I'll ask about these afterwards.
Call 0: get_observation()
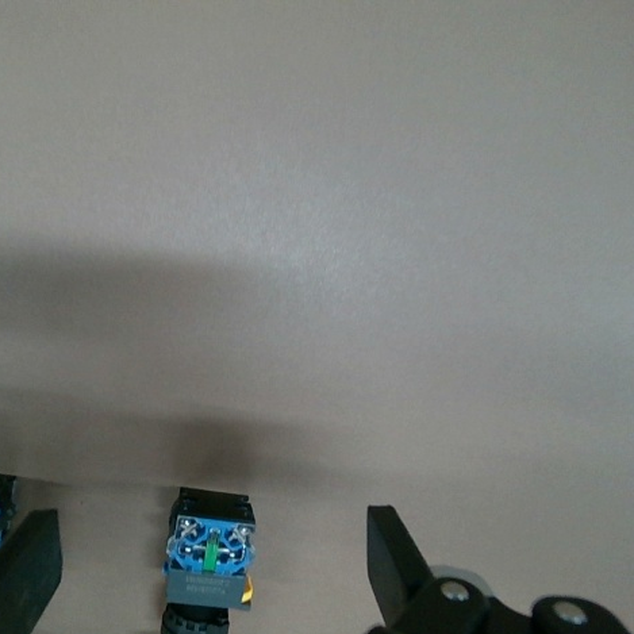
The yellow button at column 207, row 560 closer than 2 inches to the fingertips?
No
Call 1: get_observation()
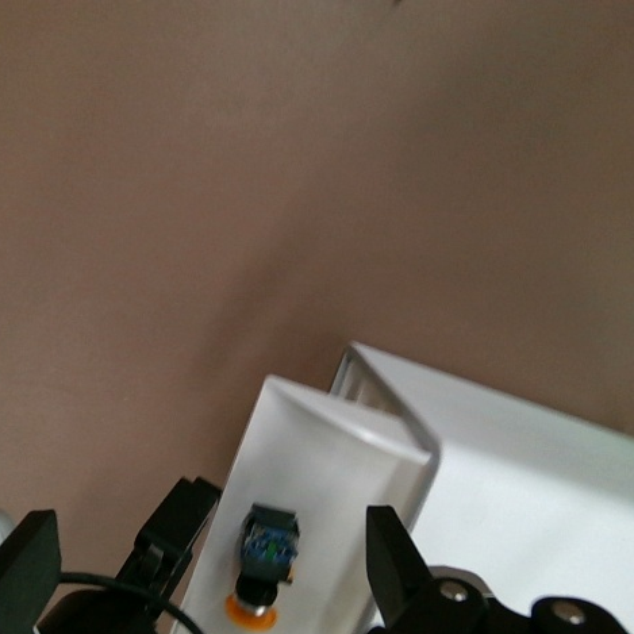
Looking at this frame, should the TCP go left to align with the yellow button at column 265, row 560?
No
